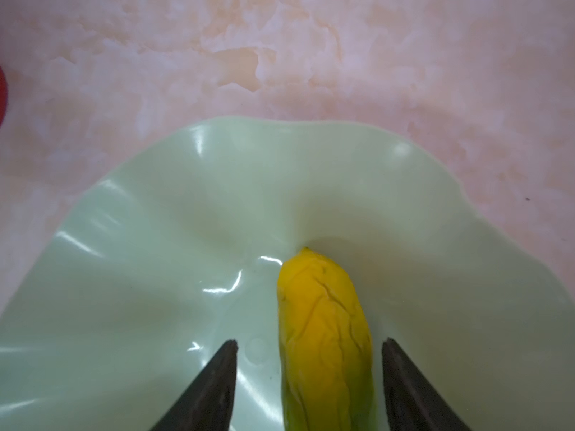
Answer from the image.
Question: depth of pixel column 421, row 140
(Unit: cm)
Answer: 13.8cm

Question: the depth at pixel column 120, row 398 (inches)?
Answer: 4.9in

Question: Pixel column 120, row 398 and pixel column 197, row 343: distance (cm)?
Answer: 3.8cm

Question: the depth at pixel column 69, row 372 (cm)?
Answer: 11.2cm

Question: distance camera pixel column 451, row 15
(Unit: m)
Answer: 0.140m

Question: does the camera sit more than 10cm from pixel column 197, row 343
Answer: Yes

